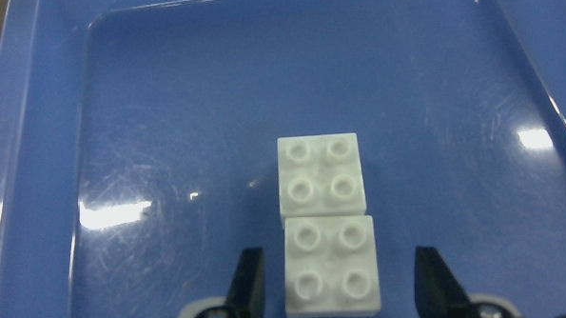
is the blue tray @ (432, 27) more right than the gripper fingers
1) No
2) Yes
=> 2
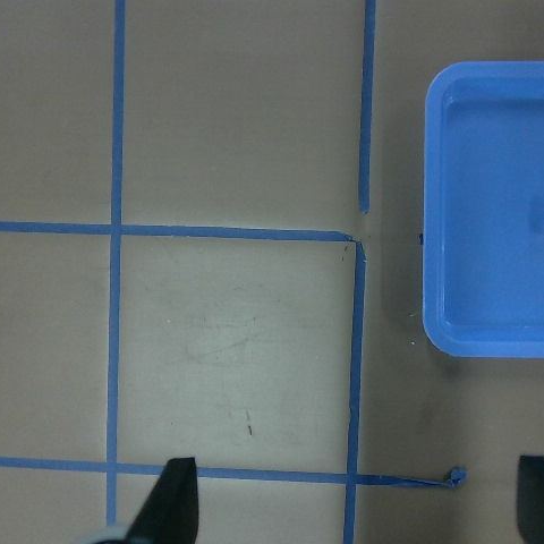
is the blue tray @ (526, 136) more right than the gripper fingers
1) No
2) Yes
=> 2
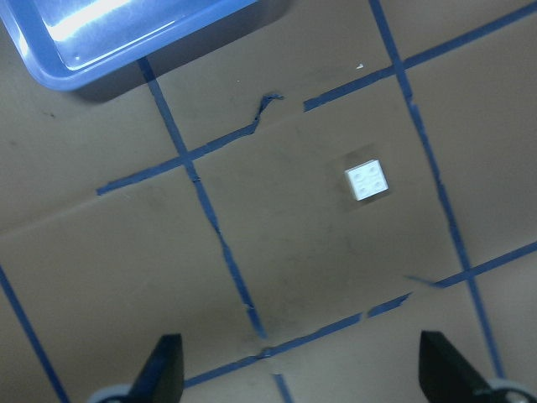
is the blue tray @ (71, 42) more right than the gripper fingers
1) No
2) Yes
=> 1
